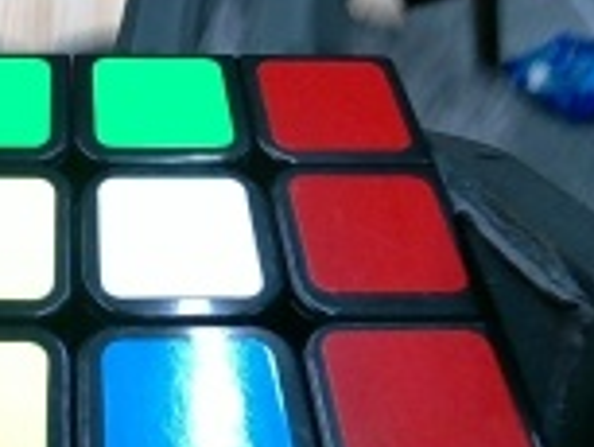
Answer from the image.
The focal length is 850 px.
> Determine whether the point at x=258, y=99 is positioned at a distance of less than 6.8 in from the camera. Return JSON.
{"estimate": true}
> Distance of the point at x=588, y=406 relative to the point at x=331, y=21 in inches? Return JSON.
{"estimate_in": 3.1}
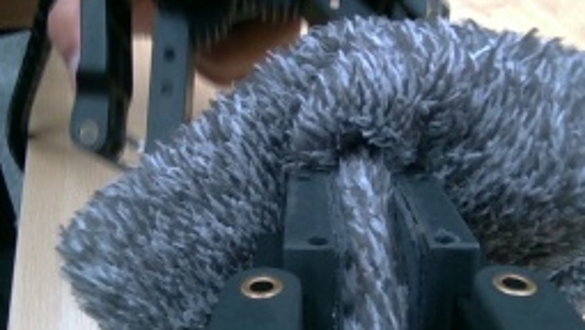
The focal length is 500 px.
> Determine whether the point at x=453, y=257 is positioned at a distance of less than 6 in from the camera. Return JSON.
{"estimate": true}
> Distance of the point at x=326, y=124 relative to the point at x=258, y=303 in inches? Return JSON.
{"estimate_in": 1.5}
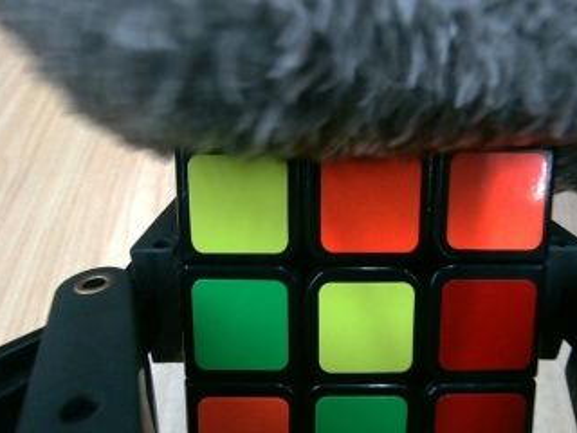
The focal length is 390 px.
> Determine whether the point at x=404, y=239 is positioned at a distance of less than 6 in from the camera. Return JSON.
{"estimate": true}
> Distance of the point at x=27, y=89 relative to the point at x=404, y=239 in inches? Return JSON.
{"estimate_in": 12.6}
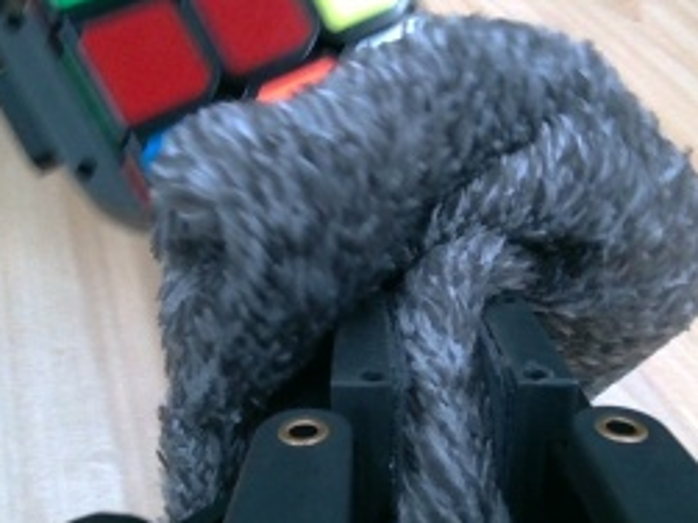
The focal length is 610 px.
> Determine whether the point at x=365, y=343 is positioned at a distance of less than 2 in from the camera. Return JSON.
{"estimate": false}
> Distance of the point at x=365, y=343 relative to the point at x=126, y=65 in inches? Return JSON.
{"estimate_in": 2.7}
